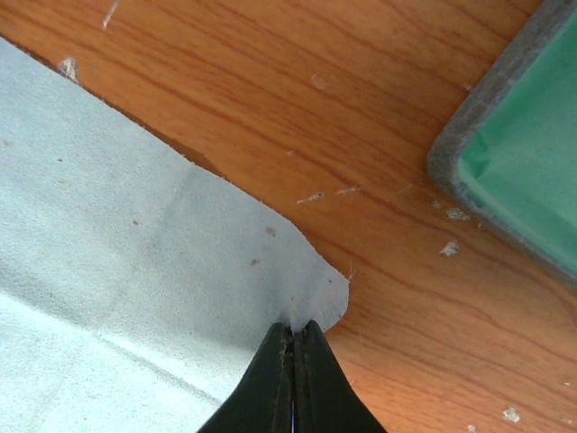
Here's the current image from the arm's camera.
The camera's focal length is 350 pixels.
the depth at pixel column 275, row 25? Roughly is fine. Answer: About 3 inches
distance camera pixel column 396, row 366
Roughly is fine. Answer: About 4 inches
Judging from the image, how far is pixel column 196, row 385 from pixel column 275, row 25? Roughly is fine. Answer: About 4 inches
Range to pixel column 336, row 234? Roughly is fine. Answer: About 3 inches
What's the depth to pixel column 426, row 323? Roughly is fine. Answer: About 4 inches
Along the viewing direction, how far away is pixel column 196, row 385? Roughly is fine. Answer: About 4 inches
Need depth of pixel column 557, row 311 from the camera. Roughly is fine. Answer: About 4 inches
